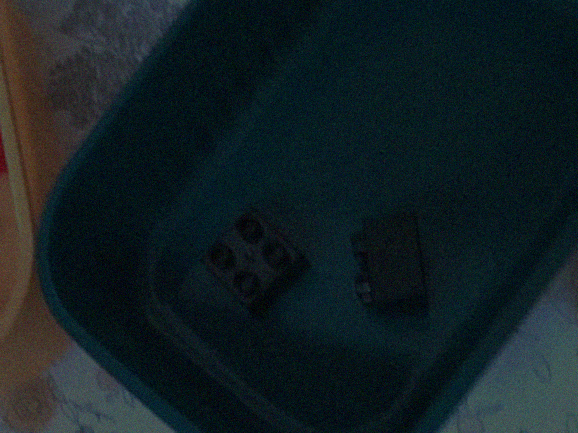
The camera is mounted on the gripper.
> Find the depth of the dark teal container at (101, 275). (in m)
0.27
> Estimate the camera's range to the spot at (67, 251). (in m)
0.25
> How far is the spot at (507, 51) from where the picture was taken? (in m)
0.30
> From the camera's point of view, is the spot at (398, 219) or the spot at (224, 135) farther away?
spot at (224, 135)
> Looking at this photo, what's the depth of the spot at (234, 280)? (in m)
0.26
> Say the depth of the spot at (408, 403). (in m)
0.25
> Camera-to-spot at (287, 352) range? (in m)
0.27
